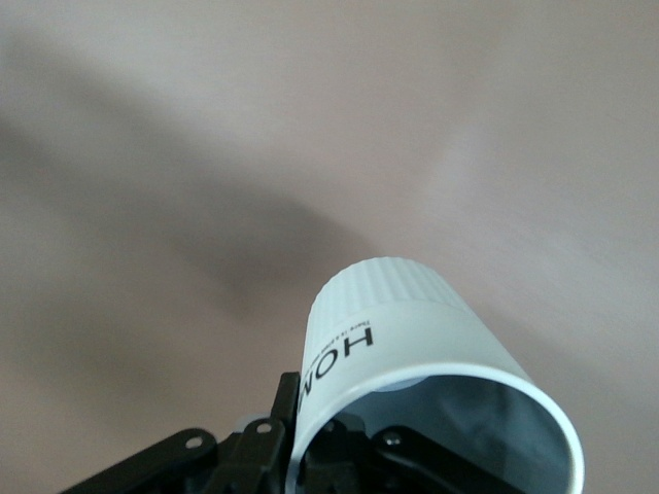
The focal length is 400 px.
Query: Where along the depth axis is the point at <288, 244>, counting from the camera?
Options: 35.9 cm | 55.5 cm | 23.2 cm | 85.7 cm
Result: 35.9 cm
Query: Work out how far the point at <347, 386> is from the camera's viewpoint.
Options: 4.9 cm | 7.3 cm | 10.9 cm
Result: 10.9 cm
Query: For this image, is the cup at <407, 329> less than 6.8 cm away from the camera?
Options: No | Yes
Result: No
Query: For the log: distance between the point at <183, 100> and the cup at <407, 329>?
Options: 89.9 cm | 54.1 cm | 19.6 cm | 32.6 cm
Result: 32.6 cm
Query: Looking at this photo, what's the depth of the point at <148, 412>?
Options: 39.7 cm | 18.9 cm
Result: 39.7 cm
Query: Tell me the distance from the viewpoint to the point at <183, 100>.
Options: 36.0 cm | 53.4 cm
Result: 36.0 cm
